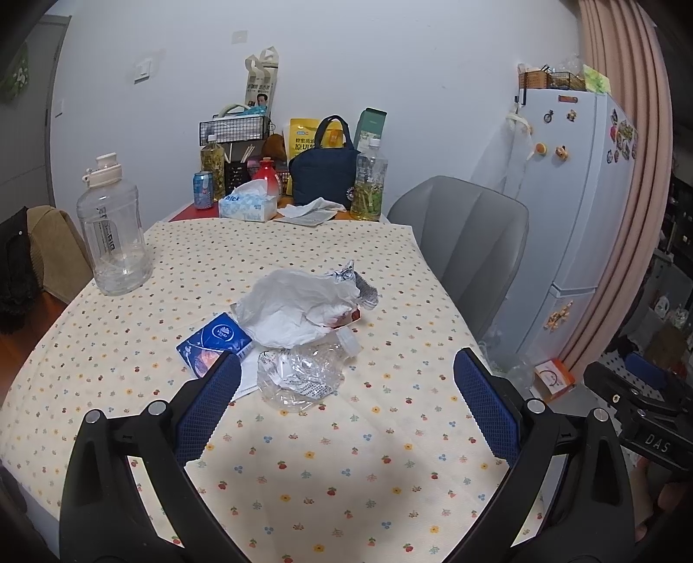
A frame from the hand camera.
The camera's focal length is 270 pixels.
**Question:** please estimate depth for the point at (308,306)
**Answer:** The camera is 0.26 meters from the point at (308,306).

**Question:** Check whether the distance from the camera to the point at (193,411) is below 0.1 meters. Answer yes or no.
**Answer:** Yes

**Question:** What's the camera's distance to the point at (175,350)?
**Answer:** I'd estimate 0.26 meters.

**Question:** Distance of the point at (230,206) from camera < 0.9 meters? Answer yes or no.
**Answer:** Yes

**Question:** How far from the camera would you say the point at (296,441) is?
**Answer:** It's 0.20 meters away.

